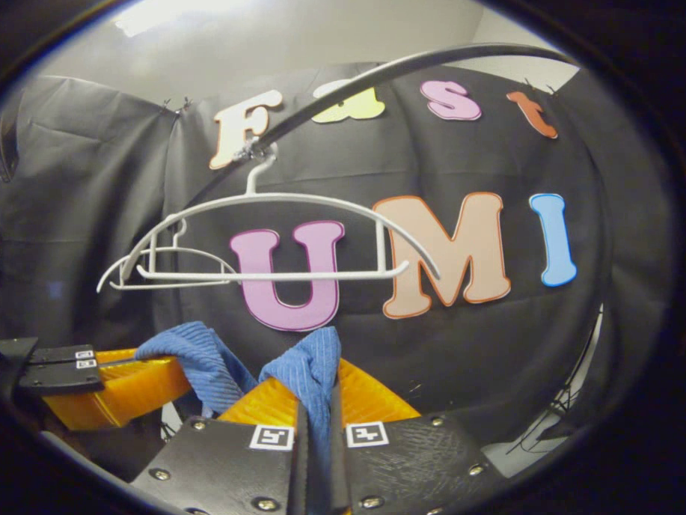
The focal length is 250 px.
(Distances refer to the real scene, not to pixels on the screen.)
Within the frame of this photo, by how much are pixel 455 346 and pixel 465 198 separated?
1.348 feet

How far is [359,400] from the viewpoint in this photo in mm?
88

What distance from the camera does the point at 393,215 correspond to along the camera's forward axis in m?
0.529

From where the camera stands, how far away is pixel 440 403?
1.656ft

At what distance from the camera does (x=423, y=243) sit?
0.523 m

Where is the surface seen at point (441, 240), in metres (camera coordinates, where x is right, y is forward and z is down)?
(0.229, 0.521, -0.044)

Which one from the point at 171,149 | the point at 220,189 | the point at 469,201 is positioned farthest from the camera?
the point at 171,149

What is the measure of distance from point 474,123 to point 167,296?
1.092 meters

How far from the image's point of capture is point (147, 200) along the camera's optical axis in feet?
1.805

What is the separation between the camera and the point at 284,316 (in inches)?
22.03

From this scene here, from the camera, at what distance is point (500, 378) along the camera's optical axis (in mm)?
494

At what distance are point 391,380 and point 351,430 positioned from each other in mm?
554

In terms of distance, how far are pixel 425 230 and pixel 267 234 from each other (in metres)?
0.382

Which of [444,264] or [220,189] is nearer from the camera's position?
[444,264]

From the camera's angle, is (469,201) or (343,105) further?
(343,105)

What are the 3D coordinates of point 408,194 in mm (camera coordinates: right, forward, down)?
(160, 540, -170)

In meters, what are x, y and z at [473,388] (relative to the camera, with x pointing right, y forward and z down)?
(0.377, 0.500, 0.405)

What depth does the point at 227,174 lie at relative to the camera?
0.921 ft

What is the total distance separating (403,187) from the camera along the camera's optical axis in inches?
21.38

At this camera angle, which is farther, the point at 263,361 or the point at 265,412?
the point at 263,361

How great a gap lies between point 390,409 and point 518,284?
2.010 ft

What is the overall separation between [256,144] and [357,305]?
1.416ft

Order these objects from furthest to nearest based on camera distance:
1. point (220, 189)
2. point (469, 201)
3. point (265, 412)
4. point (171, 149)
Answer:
point (171, 149)
point (220, 189)
point (469, 201)
point (265, 412)
